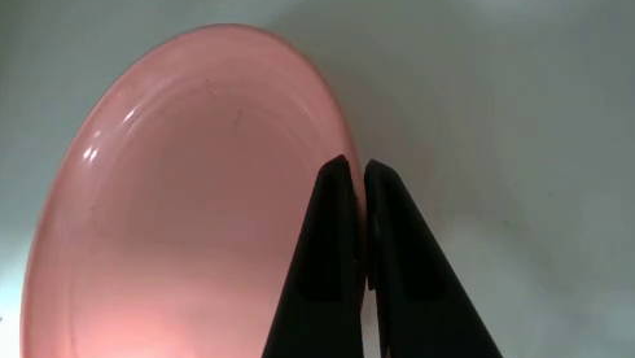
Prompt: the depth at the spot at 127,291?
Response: 17.6 centimeters.

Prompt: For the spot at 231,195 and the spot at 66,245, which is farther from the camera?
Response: The spot at 66,245.

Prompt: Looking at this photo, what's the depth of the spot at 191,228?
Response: 17.1 centimeters.

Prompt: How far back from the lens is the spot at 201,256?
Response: 16.6 centimeters.

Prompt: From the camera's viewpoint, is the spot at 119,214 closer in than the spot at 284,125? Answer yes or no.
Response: No.

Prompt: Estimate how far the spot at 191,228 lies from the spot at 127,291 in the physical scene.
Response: 3.9 centimeters.

